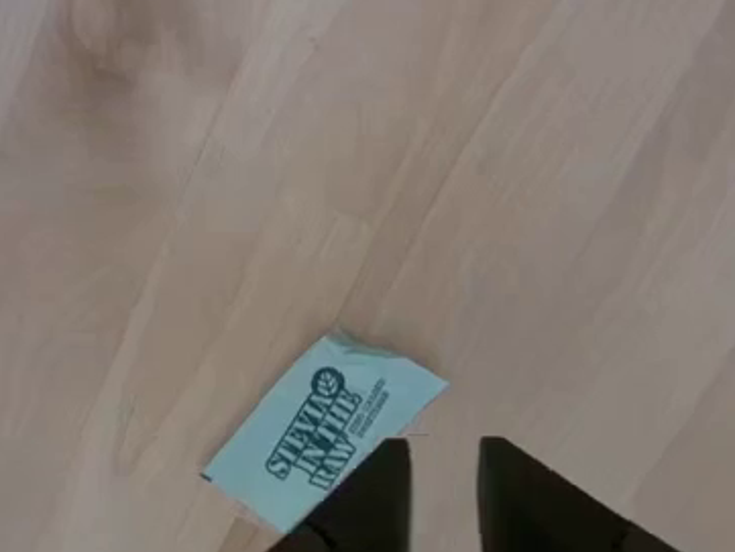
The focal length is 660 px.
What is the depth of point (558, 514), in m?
0.075
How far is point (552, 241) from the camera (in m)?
0.164
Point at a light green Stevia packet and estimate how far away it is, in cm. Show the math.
Pixel: (353, 390)
Edge pixels: (238, 499), (394, 352)
Size in pixels = sqrt((394 - 238)^2 + (499 - 352)^2) = 214 px
Actual size: about 5.8 cm
Distance from the camera = focal length * actual size / size in pixels = 660 * 5.8 / 214 = 17.9 cm
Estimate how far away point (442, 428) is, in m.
0.174
